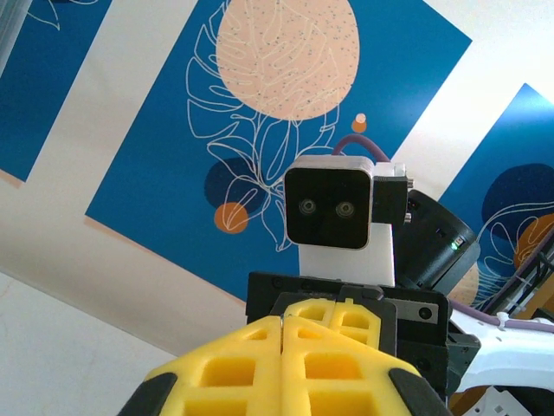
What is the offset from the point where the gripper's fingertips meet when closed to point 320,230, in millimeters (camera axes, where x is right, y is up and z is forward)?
(20, 24, 74)

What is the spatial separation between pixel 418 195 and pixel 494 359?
185 mm

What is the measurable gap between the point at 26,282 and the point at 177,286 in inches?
11.16

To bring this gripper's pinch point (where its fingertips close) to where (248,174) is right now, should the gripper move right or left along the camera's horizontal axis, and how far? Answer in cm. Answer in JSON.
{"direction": "left", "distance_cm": 5.3}

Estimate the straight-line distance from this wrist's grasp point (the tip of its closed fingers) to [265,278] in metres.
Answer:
0.086

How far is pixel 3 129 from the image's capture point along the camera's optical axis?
1.861 ft

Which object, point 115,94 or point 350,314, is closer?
point 350,314

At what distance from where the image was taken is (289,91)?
576mm

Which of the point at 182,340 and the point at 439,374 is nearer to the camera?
the point at 439,374

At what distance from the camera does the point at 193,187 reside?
0.609 m

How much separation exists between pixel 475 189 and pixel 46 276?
0.824m

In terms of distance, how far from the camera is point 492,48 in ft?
1.892

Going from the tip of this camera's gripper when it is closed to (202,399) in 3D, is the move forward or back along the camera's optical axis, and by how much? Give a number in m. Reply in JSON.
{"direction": "back", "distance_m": 0.034}

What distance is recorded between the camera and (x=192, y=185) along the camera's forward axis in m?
0.607

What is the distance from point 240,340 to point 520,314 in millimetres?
801

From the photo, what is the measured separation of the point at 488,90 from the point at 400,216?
573 millimetres

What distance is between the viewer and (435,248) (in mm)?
238

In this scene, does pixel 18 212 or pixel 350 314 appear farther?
pixel 18 212

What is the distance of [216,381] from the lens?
0.233 ft

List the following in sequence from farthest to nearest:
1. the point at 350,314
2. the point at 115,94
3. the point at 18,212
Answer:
1. the point at 18,212
2. the point at 115,94
3. the point at 350,314

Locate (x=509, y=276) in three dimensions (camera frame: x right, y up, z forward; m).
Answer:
(0.472, -0.140, 0.686)

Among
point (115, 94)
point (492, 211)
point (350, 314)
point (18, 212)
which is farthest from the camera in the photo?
point (492, 211)

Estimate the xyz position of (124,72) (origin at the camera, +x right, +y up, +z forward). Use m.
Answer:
(-0.252, 0.222, 0.556)

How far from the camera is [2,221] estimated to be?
60.4cm

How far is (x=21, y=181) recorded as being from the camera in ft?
1.934

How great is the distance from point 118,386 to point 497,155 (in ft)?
2.445

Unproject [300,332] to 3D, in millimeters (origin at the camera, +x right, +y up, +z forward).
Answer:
(6, -30, 82)
